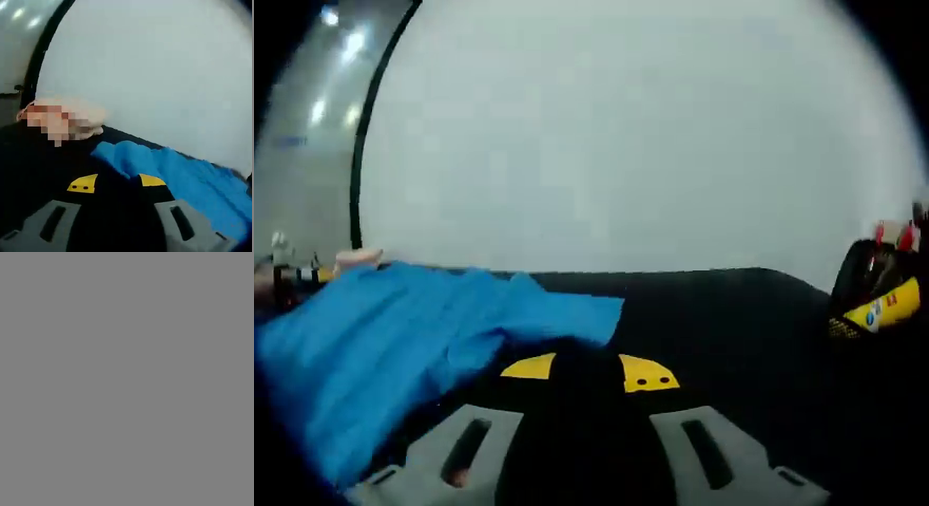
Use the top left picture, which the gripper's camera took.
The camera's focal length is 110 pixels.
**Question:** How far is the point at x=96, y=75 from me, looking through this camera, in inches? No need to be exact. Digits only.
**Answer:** 14

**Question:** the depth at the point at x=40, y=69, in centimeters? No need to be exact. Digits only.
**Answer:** 34

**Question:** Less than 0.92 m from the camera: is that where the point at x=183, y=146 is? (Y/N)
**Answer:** Y

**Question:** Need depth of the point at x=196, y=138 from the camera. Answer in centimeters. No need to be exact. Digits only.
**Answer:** 40

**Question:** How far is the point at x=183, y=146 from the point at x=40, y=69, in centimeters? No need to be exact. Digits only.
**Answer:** 72

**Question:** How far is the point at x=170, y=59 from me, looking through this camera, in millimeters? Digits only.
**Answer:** 340

